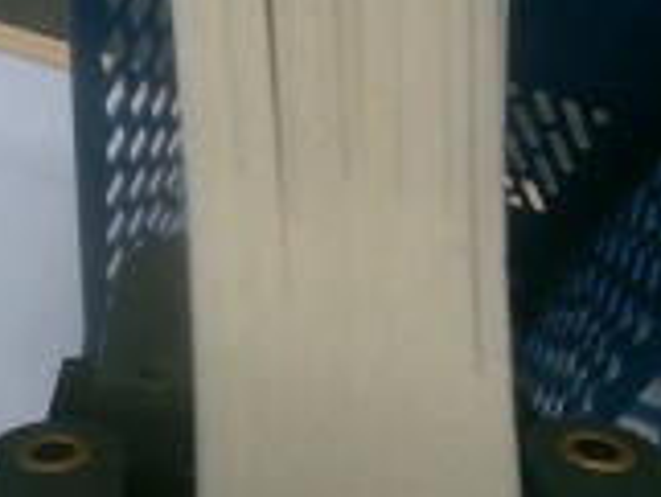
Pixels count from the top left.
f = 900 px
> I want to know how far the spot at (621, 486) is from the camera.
It's 2.9 in away.
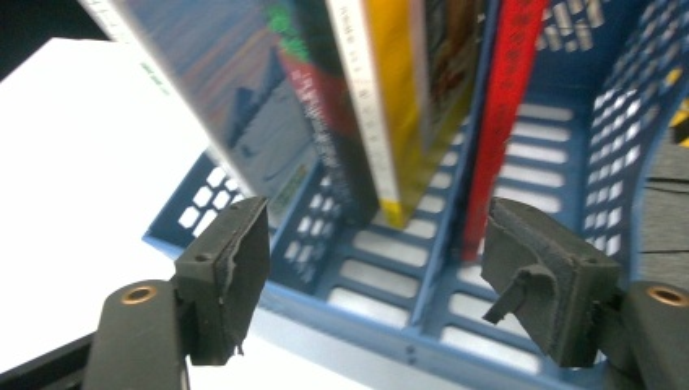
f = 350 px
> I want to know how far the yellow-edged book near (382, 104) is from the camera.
It's 6.8 in away.
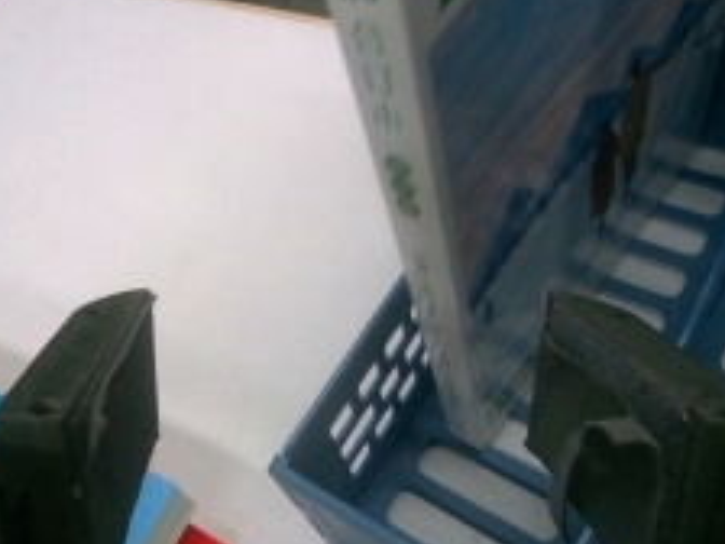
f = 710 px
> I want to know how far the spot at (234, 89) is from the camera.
It's 17.7 in away.
